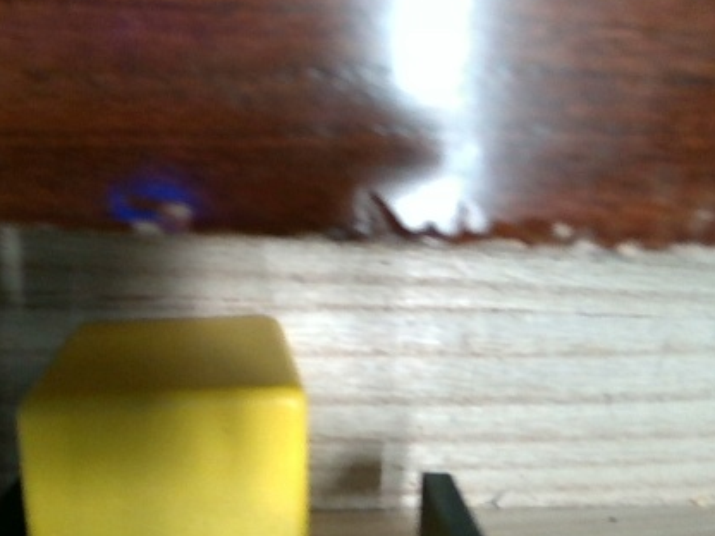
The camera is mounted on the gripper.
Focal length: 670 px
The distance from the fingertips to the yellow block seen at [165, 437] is 7 cm.
